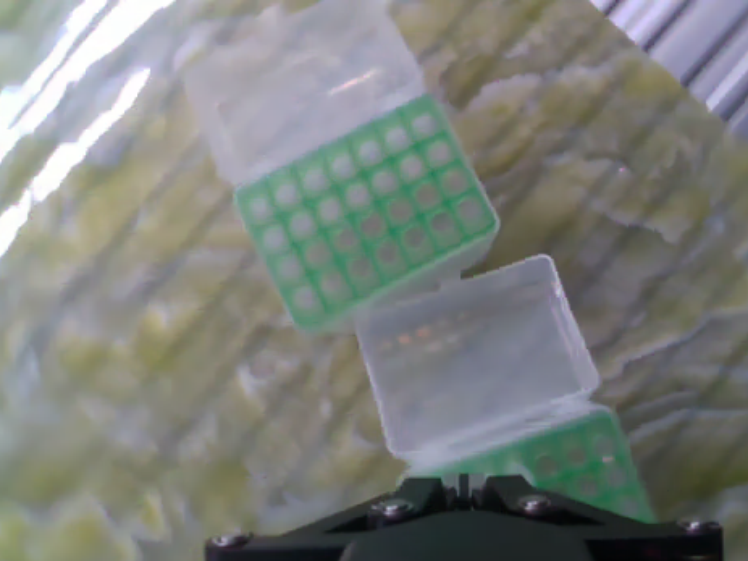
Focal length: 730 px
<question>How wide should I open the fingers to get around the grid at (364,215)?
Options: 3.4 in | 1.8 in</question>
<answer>3.4 in</answer>
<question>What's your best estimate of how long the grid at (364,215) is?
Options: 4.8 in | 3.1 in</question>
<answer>4.8 in</answer>
